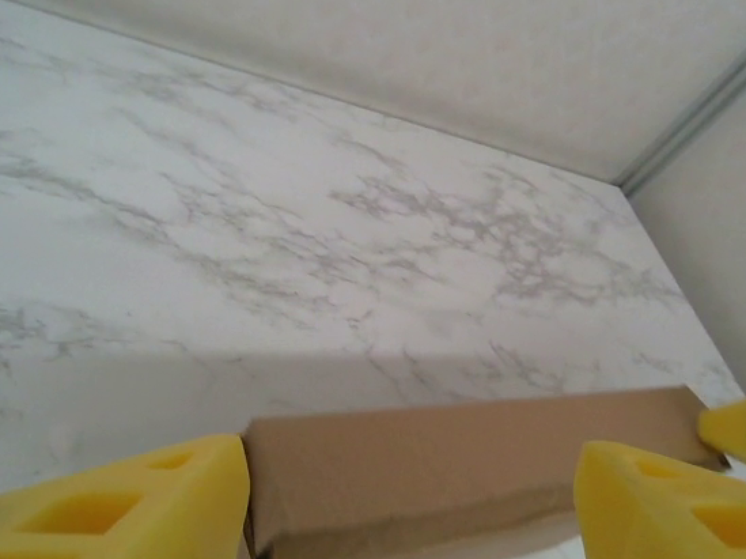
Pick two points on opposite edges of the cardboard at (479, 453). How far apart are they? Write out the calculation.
Real size: about 5.1 cm
Endpoints: (476, 402), (486, 534)
Apparent size = sqrt((486 - 476)^2 + (534 - 402)^2) = 132 px
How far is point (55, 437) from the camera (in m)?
0.295
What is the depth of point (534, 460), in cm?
22.2
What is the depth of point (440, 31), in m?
0.625
